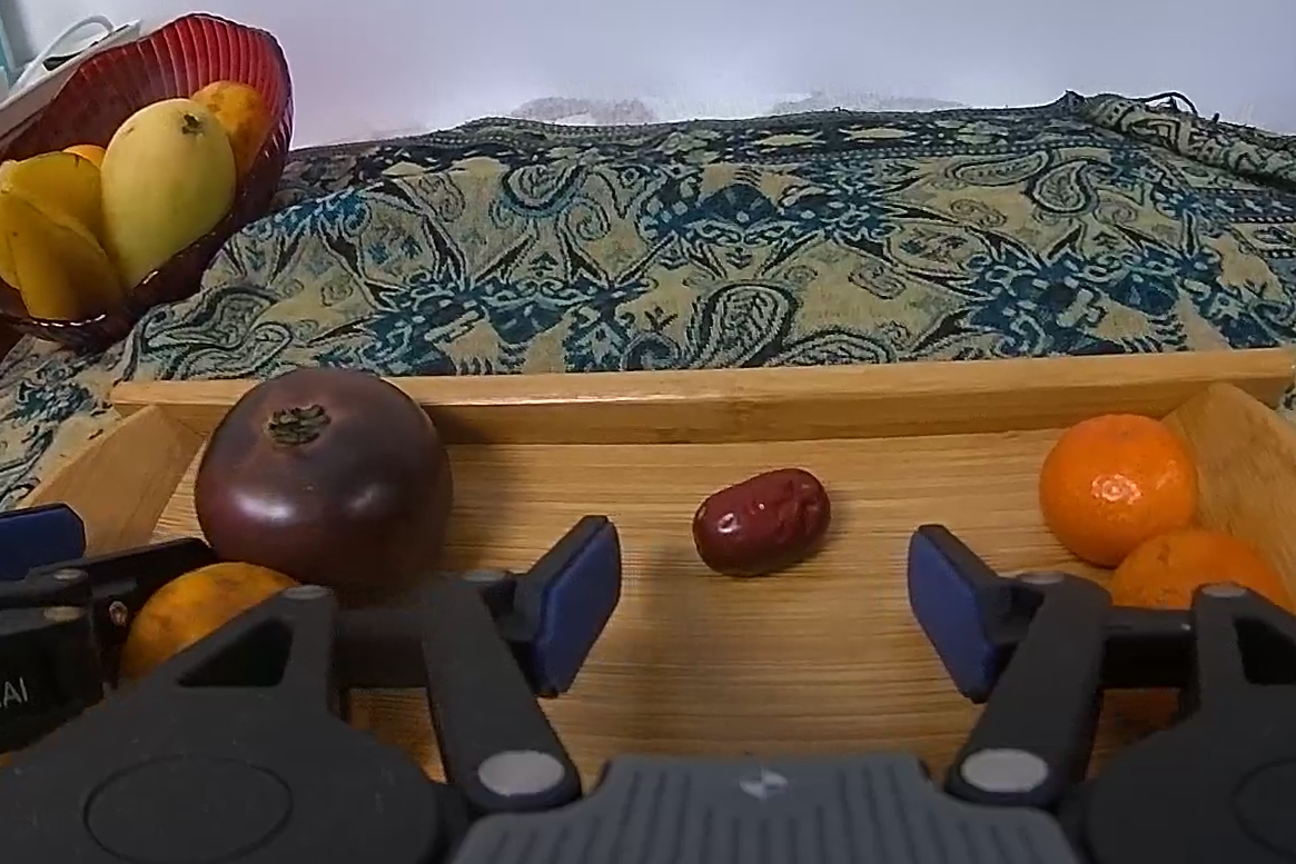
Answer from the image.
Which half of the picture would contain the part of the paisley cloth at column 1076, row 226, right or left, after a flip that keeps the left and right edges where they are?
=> right
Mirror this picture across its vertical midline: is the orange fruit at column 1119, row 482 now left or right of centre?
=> left
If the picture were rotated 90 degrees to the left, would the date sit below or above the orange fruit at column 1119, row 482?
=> below
